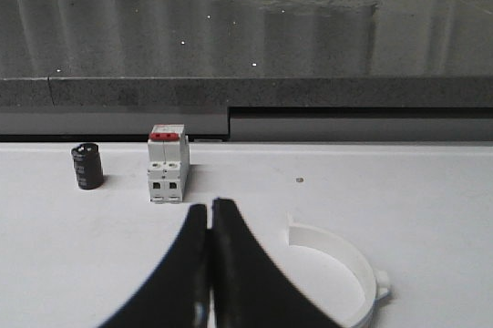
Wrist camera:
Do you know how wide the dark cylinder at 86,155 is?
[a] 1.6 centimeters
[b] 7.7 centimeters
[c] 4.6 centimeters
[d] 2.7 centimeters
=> d
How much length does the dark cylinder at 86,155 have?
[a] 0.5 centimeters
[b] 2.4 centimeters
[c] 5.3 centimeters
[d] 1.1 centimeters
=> c
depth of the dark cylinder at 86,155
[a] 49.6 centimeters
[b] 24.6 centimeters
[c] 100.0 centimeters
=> a
